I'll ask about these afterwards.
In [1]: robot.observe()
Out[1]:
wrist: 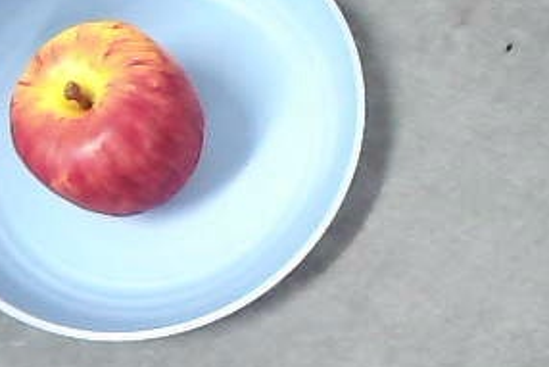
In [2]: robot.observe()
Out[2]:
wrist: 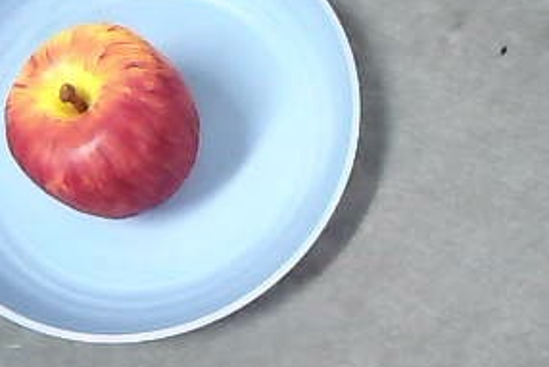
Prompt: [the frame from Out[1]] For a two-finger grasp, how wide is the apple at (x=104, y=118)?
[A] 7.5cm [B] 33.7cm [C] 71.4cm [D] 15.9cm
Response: A

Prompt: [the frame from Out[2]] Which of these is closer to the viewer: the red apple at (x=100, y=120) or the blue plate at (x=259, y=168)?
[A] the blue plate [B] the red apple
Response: B

